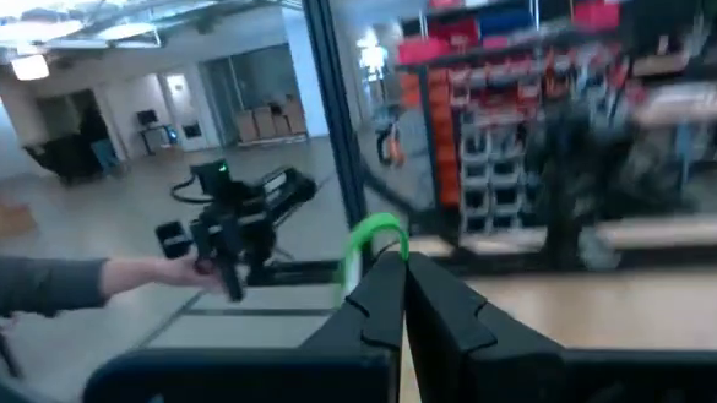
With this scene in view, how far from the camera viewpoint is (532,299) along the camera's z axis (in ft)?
2.072

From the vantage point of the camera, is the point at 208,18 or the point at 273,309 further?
the point at 208,18

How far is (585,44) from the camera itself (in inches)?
73.19

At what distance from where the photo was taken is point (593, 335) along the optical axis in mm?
534

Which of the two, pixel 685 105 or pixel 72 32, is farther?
pixel 72 32

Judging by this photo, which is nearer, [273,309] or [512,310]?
[512,310]

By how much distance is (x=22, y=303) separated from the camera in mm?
724

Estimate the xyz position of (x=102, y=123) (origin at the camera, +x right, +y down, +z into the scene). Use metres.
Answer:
(-3.206, -0.982, 4.948)

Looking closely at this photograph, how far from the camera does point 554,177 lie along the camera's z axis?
603mm

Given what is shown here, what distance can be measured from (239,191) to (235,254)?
0.381ft

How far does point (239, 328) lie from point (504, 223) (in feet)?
5.218

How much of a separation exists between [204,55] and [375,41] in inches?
86.15

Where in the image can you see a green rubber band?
[367, 235]

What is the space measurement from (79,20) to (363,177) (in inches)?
208.28

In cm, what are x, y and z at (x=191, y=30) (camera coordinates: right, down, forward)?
(-205.5, -211.6, 486.5)

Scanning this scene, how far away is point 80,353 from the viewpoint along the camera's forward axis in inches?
84.00

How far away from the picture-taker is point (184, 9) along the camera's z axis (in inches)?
184.59

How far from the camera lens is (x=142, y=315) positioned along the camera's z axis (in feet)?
7.914
